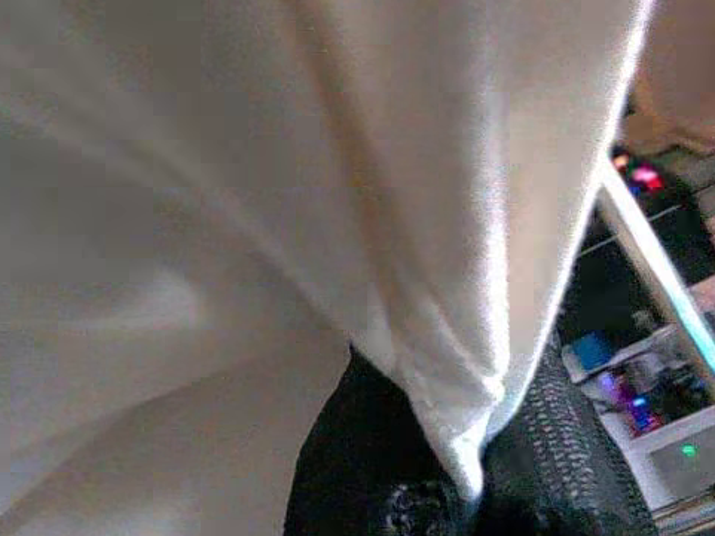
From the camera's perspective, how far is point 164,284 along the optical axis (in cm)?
9.5

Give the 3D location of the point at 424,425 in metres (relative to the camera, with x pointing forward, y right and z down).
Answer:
(0.059, 0.007, 0.016)

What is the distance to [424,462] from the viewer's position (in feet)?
0.190

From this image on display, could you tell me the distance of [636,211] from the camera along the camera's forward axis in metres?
0.495

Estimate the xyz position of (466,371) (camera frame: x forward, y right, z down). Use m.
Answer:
(0.059, 0.011, 0.010)

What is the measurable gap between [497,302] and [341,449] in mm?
22

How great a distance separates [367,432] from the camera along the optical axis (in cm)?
6.1

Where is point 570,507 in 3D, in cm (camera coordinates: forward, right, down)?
(5.7, 2.1, 2.3)

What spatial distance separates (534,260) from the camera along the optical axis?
0.059m

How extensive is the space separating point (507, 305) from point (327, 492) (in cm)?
2.6

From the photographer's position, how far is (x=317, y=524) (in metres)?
0.060

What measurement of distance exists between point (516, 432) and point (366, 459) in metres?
0.015

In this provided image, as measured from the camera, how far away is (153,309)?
99 mm

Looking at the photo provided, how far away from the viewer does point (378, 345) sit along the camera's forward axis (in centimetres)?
6.2

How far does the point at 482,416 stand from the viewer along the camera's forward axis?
2.34 inches
